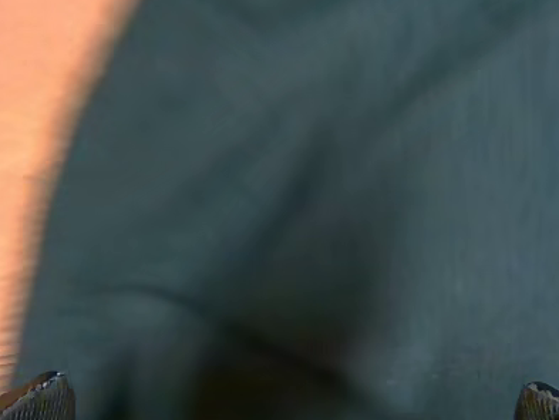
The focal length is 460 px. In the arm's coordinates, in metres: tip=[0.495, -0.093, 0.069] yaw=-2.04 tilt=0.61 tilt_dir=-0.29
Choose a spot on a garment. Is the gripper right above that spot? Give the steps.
Garment: pixel (398, 211)
Spot straight below the gripper: (319, 358)
Gap right in the image ≈ 0.029 m
Gap up in the image ≈ 0.054 m
Image right, in the arm's axes = (cos(yaw), sin(yaw)) = (cos(-2.04), sin(-2.04)) = (-0.452, -0.892)
Image up, in the arm's axes = (-sin(yaw), cos(yaw)) = (0.892, -0.452)
Move = gap right * image right + gap up * image up = 0.029 * (-0.452, -0.892) + 0.054 * (0.892, -0.452) = (0.035, -0.050) m
Goal = tip + move = (0.495, -0.093) + (0.035, -0.050) = (0.530, -0.143) m
Distance to move = sqrt(0.035^2 + (-0.050)^2) = 0.061 m
Lined up (within 0.02 m)? 0.061 >= 0.02, so no
